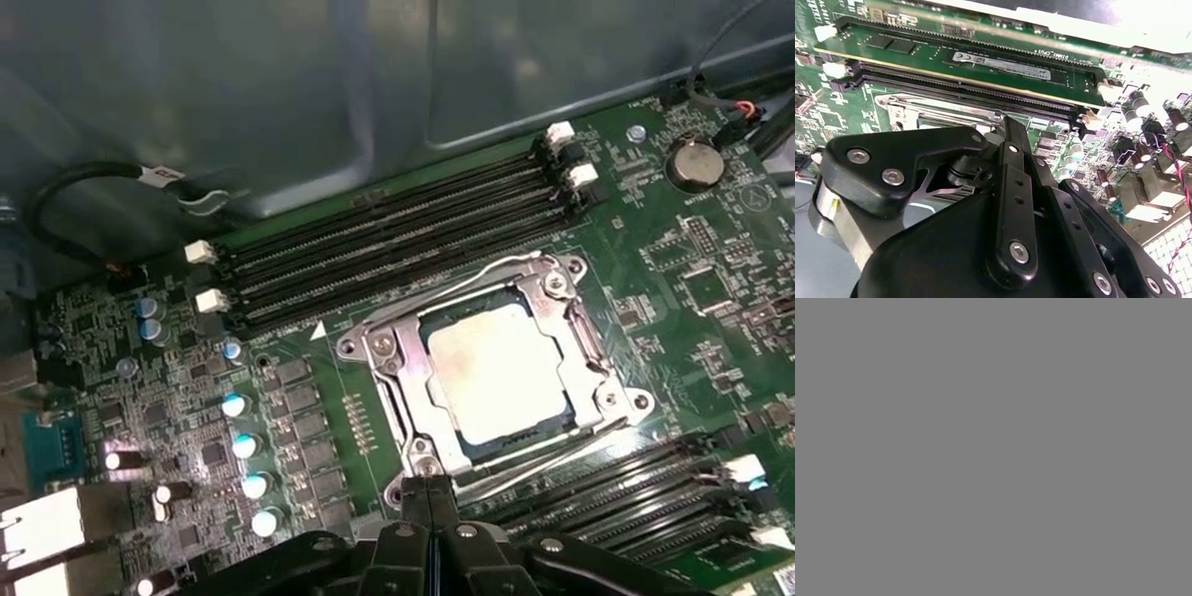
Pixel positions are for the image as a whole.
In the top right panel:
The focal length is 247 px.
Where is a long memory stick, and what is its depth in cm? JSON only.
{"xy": [982, 61], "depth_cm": 11.9}
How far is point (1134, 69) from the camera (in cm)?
12.9
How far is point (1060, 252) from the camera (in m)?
0.07
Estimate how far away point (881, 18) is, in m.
0.12
